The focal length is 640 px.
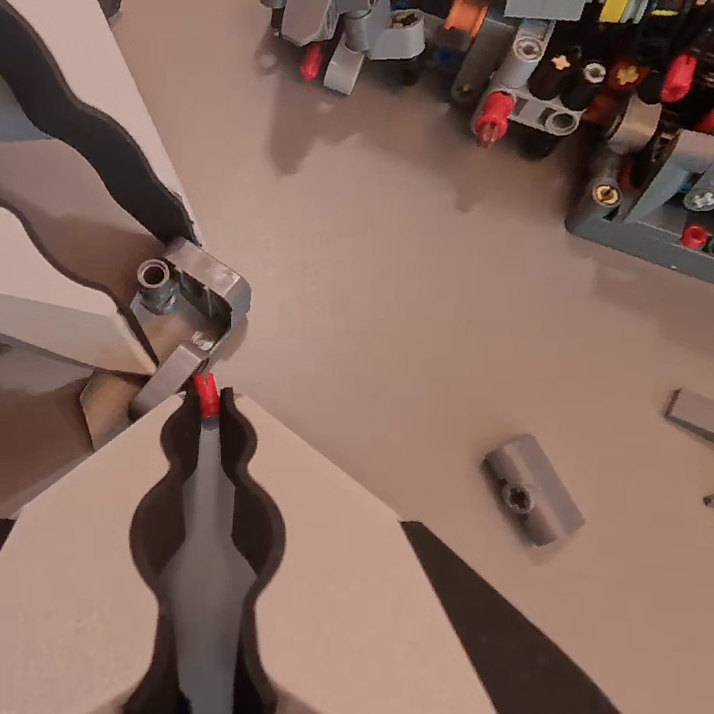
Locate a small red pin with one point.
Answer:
(208, 392)

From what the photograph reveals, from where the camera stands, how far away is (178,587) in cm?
13.3

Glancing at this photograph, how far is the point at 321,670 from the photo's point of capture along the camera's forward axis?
0.068m

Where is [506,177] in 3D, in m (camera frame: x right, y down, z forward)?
(0.036, -0.045, 0.196)

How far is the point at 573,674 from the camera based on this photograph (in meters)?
0.075

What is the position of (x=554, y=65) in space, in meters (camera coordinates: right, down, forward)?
(0.041, -0.064, 0.175)

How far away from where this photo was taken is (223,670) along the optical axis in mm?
129

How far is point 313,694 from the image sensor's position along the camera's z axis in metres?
0.065

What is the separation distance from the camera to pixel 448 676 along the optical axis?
0.233ft

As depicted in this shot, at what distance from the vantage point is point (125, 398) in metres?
0.146

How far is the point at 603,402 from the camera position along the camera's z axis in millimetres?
176

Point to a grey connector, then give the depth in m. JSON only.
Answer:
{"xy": [530, 488], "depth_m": 0.153}
